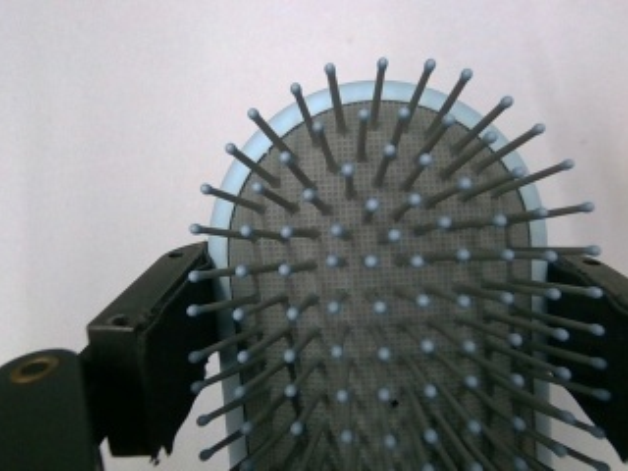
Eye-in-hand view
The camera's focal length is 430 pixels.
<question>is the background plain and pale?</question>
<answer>Yes, it's a plain, pale surface.</answer>
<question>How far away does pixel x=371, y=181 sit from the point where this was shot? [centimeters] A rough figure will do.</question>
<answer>8 cm</answer>
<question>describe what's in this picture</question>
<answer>A hairbrush with a light blue rim, grey pad and ball-tipped bristles sits between two black gripper jaws against a pale background.</answer>
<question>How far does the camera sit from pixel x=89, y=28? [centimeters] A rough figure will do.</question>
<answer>19 cm</answer>
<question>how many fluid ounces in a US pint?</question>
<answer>16 US fluid ounces</answer>
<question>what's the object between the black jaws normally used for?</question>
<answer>It's normally used for brushing and detangling hair.</answer>
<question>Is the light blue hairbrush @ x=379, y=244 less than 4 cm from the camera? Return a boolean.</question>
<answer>false</answer>
